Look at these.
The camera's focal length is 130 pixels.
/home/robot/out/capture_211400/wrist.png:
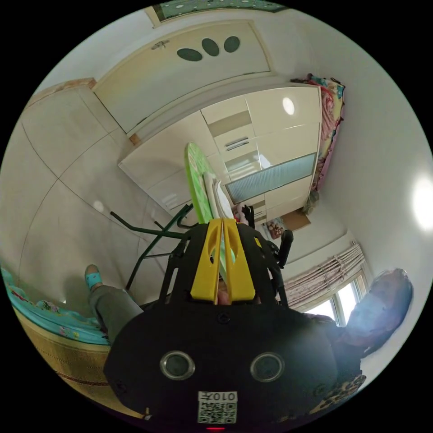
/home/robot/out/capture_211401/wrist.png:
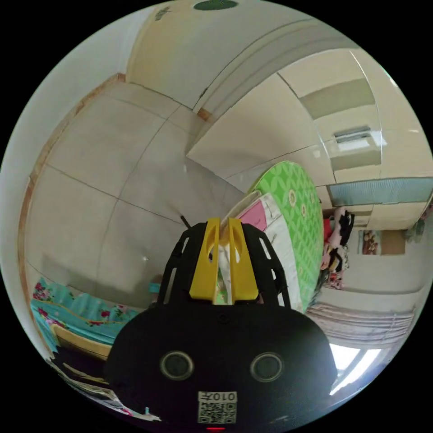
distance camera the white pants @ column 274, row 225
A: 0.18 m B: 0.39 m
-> B: 0.39 m
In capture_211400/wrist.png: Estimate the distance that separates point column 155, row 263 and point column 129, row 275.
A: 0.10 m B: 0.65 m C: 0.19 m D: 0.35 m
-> D: 0.35 m
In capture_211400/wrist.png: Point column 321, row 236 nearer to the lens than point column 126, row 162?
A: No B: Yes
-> A: No
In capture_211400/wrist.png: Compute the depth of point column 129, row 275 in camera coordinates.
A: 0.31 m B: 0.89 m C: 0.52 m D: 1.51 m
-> B: 0.89 m
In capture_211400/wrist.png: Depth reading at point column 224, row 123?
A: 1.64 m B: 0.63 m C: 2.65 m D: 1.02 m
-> D: 1.02 m
